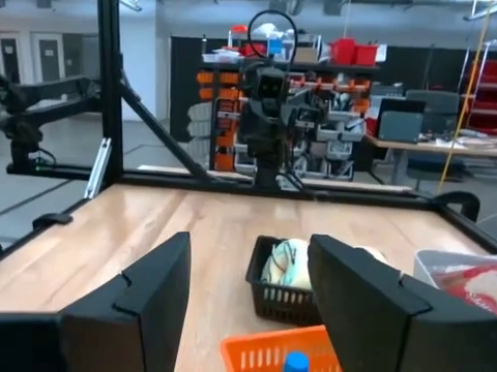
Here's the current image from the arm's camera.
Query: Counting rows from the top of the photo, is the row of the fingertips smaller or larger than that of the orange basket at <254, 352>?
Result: Smaller.
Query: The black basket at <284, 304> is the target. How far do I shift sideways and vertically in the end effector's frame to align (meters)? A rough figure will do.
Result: Right by 0.06 m and down by 0.17 m.
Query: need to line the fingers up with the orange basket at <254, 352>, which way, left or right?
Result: Right.
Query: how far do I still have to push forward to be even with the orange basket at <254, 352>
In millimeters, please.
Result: ~97 mm.
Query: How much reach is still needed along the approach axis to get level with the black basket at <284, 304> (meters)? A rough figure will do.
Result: ~0.17 m.
